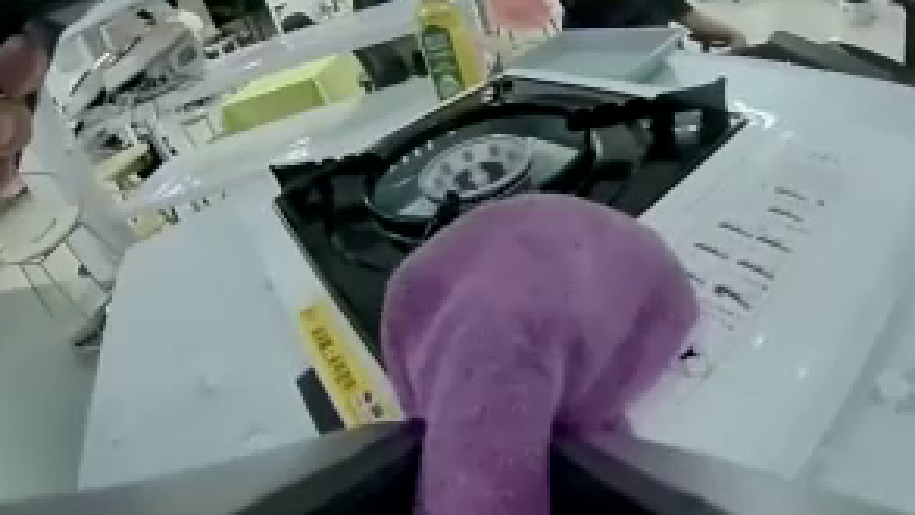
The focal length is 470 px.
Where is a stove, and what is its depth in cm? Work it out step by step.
Pixel: (360, 213)
Opposite edges: (313, 266), (640, 97)
Size in the image = sqrt((640 - 313)**2 + (266 - 97)**2) = 368 px
Real size ~ 19.0 cm
Distance from the camera = focal length * real size / size in the image = 470 * 19.0 / 368 = 24.3 cm
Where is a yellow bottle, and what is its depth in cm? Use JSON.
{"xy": [451, 51], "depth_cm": 47.7}
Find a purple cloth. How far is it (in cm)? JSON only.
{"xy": [541, 313], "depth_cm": 9.9}
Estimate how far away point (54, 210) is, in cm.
173.0
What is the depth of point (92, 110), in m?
1.67
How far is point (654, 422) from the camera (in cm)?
11.5
